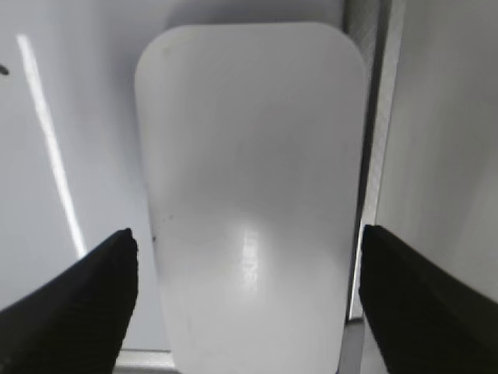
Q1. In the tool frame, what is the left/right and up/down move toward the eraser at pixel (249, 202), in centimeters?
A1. right 0 / up 2

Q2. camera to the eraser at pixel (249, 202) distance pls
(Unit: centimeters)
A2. 11

